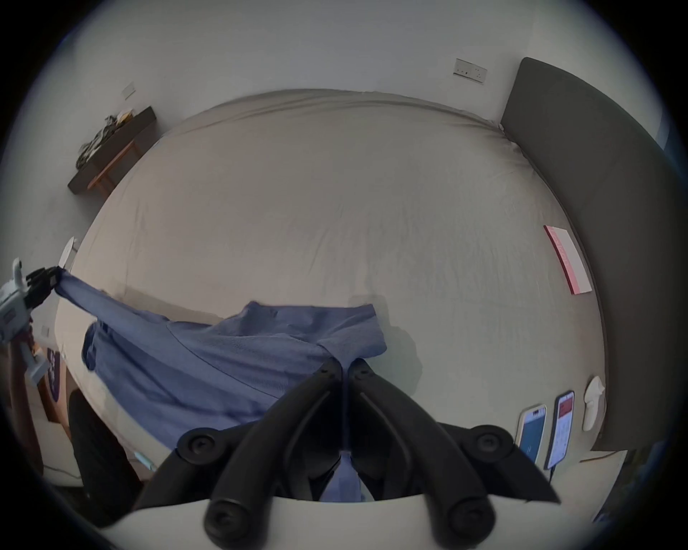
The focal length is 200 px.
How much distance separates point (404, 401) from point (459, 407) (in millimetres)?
245

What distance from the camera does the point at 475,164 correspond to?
0.464m

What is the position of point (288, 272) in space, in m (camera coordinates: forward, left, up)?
(0.307, 0.084, 0.005)

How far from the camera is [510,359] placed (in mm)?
240

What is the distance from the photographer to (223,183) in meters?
0.415

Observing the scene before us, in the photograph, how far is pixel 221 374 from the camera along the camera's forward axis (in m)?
0.209

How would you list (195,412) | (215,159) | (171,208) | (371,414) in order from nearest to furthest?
(371,414), (195,412), (171,208), (215,159)

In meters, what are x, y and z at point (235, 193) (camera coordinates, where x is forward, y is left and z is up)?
(0.394, 0.242, 0.183)

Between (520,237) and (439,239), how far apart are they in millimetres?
234

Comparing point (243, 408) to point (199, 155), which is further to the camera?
point (199, 155)

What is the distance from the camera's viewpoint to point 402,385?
0.773 feet

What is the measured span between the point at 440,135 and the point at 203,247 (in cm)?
76.3

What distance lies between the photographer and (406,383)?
237 mm

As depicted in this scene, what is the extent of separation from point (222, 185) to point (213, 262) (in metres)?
0.228

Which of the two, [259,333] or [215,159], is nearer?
[259,333]

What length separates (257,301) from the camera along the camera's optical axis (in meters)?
0.286

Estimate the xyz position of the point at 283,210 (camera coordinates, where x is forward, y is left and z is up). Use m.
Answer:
(0.364, 0.114, 0.124)

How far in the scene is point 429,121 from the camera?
0.593 m

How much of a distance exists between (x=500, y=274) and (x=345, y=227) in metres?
0.299

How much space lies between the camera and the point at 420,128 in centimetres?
54.9

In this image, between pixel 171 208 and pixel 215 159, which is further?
pixel 215 159

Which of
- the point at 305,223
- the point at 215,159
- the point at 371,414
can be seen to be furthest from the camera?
the point at 215,159

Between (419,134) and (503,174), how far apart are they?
29.9cm
